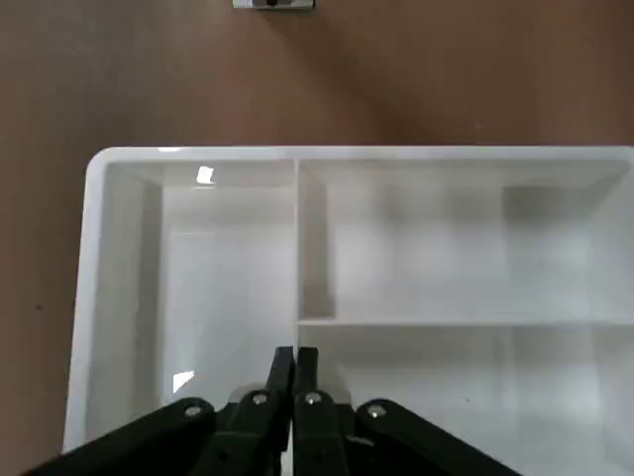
> The partition located at (446, 248) is how far from the camera?
The depth is 19 cm.
> Pixel (544, 278) is how far from the camera?
The depth is 19 cm.
> Pixel (228, 308) is how far from the camera?
The depth is 18 cm.
> Pixel (319, 252) is how far from the camera?
The depth is 19 cm.
> Pixel (488, 287) is how far from the camera?
The depth is 19 cm.
